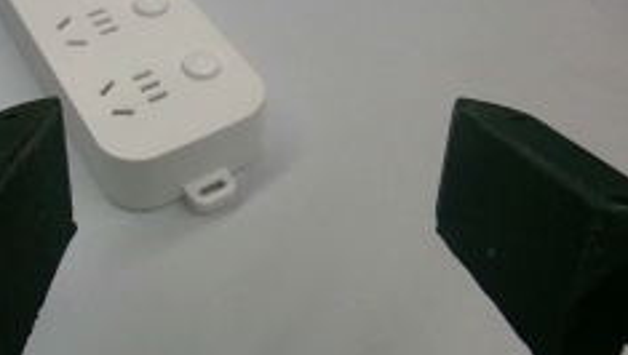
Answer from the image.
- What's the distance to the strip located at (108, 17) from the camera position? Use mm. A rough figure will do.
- ~227 mm.
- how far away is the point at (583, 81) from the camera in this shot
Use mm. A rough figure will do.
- ~300 mm.
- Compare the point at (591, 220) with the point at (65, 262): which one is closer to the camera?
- The point at (591, 220).
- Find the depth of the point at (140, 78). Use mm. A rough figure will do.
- ~210 mm.
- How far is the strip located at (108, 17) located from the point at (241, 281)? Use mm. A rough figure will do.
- ~120 mm.
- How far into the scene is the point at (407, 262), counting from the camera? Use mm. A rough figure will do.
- ~224 mm.
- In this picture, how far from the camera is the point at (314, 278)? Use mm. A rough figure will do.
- ~214 mm.
